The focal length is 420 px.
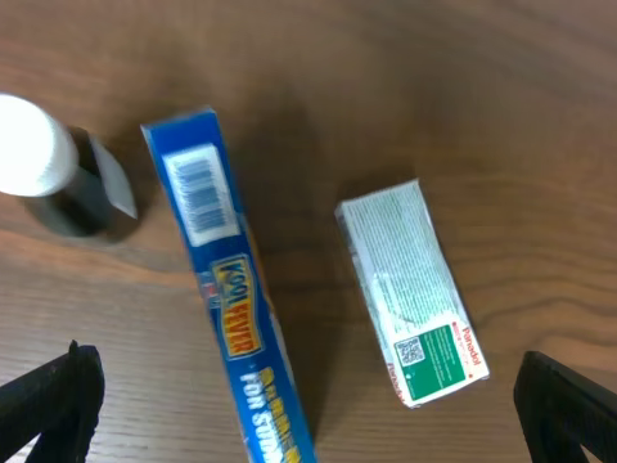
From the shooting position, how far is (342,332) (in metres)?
0.254

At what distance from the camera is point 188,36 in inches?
10.25

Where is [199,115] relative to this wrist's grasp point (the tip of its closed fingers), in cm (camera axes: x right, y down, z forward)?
(-4.0, -7.8, 5.9)

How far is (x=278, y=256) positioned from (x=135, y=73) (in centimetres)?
14.1

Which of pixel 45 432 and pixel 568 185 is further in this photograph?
pixel 568 185

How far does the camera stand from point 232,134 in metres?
0.257

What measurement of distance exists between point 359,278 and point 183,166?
13.0cm

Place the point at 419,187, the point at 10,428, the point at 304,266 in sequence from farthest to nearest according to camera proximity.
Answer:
the point at 419,187 → the point at 304,266 → the point at 10,428

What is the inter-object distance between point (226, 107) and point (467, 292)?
194 millimetres

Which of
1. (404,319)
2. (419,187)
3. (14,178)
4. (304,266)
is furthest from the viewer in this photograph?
(419,187)

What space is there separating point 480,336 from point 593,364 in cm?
8.7

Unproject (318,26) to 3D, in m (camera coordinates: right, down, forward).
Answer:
(0.007, -0.137, 0.278)

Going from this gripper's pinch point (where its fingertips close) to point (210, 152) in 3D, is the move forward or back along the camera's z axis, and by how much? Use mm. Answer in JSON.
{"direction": "forward", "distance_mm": 57}

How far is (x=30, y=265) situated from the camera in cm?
22.8

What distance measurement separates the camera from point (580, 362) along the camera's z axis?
0.921 ft

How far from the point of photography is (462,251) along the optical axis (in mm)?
276

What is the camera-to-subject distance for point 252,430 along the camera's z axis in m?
0.141

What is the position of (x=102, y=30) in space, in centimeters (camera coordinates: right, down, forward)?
(-12.5, -12.2, 25.1)

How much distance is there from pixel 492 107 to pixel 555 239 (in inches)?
4.06

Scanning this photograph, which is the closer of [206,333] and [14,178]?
[14,178]

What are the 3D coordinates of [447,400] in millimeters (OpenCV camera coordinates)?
(87, 106, 260)

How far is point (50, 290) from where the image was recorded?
0.228 meters

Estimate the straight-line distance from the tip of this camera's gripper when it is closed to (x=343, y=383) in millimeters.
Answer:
167

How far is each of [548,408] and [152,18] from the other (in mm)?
283

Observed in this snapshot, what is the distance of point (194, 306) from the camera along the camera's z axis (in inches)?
9.48

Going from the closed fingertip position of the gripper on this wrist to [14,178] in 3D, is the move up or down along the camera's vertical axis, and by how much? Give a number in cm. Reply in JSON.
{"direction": "up", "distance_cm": 5.2}

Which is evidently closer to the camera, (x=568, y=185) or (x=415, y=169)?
(x=415, y=169)
